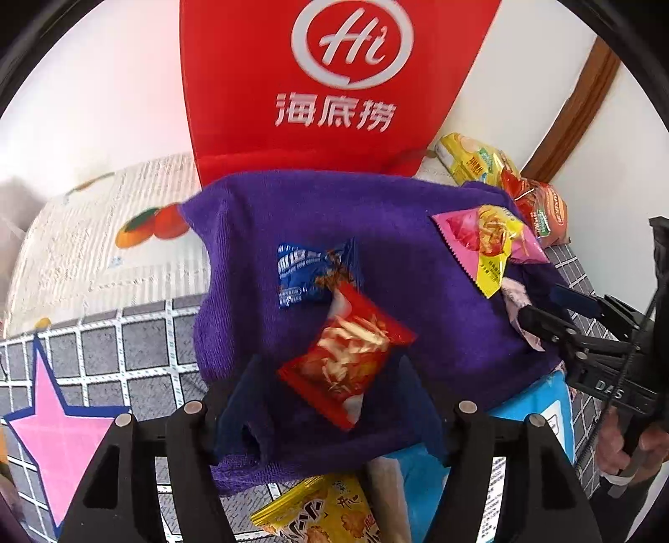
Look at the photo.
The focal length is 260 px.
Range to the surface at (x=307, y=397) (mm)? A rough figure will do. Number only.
135
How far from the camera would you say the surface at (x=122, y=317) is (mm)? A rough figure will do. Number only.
140
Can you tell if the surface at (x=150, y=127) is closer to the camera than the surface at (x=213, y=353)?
No.
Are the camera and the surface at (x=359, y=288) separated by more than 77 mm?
Yes.
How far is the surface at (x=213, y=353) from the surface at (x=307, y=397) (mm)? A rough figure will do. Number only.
57
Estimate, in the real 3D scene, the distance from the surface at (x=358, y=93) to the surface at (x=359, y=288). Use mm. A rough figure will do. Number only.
149
